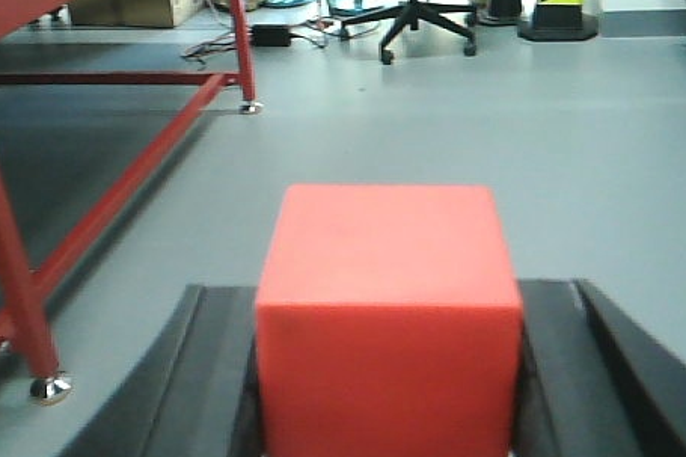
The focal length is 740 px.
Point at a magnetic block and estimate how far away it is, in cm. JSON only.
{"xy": [389, 305], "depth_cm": 10.6}
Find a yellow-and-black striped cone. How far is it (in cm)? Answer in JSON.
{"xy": [557, 14], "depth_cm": 324.5}
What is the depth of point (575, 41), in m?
3.182
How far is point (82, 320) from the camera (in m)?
1.699
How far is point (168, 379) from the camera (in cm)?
9.0
